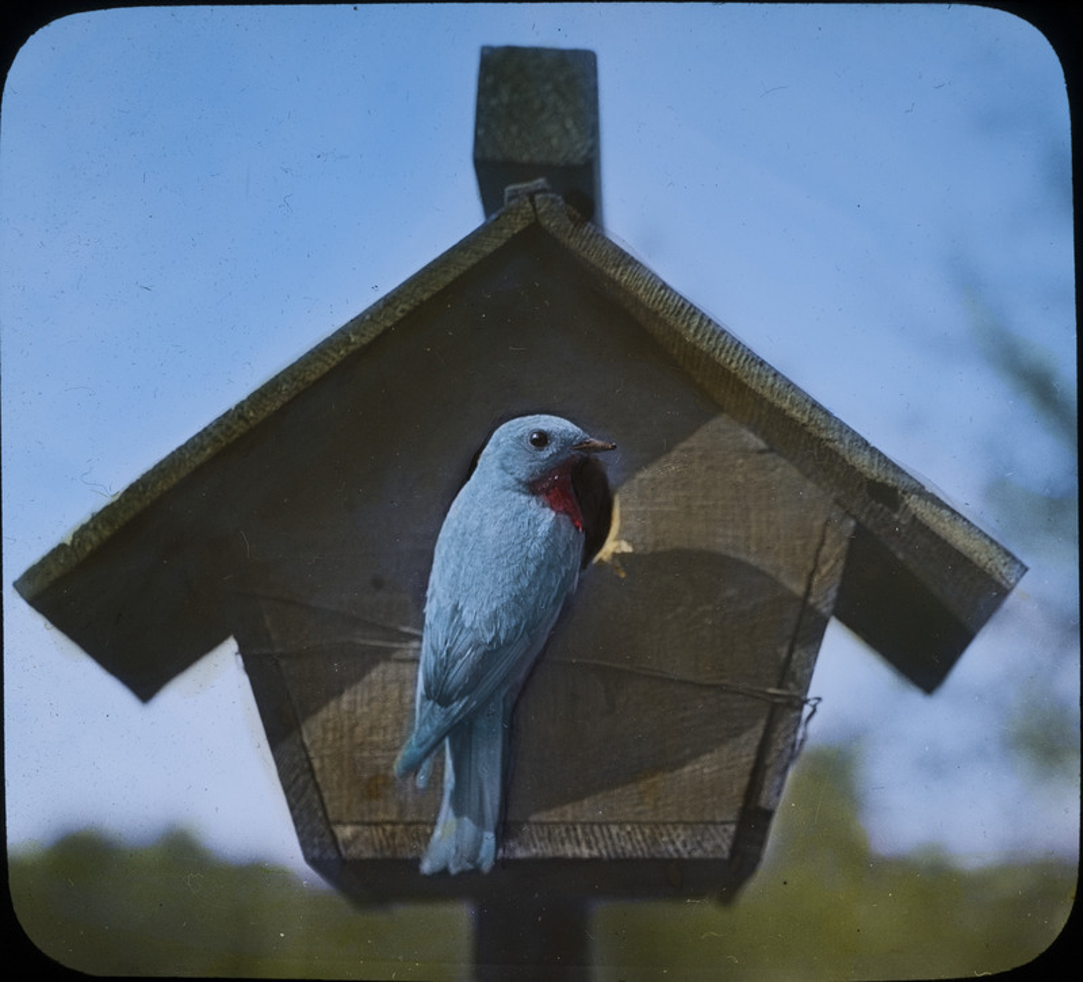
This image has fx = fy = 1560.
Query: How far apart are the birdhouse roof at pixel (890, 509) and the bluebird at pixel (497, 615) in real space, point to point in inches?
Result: 5.3
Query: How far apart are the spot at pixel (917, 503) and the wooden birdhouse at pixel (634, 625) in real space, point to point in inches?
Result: 4.0
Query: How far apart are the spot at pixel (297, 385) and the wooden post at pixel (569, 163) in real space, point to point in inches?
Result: 4.7
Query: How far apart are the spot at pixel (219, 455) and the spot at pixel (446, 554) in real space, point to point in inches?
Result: 3.3
